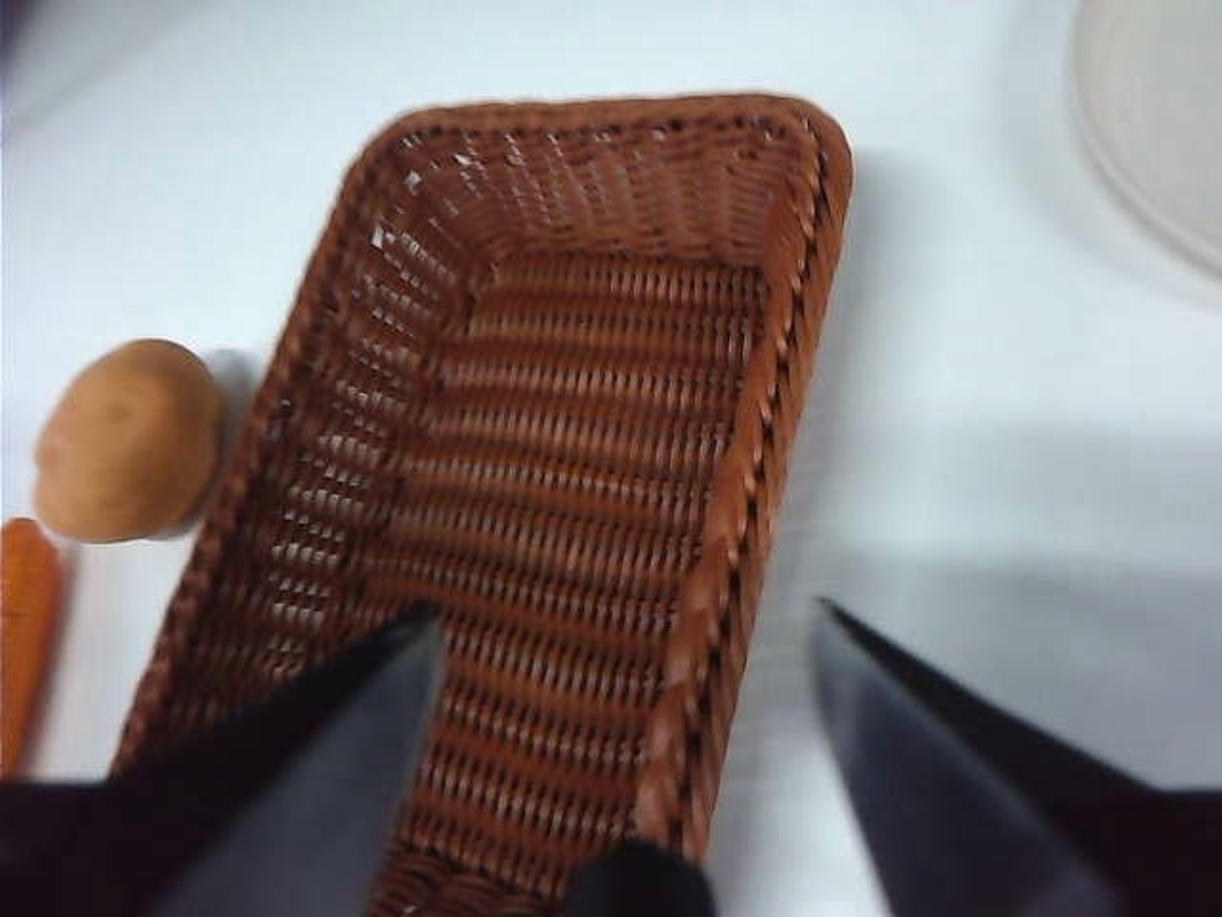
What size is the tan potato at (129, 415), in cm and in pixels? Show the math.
Physical size ~ 8.2 cm
Endpoints: (125, 537), (133, 342)
Size in the image = sqrt((133 - 125)**2 + (537 - 342)**2) = 195 px
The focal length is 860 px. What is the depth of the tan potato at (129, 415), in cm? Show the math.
Distance from the camera = focal length * physical size / size in the image = 860 * 8.2 / 195 = 36.2 cm
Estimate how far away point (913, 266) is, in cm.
31.6
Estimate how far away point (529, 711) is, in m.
0.299
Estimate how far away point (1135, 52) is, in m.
0.297
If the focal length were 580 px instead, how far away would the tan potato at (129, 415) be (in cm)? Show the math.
Distance from the camera = focal length * physical size / size in the image = 580 * 8.2 / 195 = 24.4 cm
